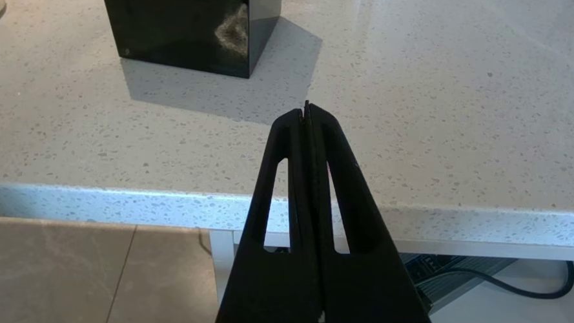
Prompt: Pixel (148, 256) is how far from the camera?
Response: 1153 millimetres.

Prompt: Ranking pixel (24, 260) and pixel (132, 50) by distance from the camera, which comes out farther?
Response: Pixel (24, 260).

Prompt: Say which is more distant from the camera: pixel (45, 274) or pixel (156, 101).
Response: Pixel (45, 274).

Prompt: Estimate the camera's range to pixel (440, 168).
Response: 297 millimetres.

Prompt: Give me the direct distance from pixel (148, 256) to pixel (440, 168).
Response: 1022 millimetres.

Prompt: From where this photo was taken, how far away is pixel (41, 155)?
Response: 283 millimetres.

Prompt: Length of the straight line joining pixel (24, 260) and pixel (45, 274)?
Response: 84 millimetres.

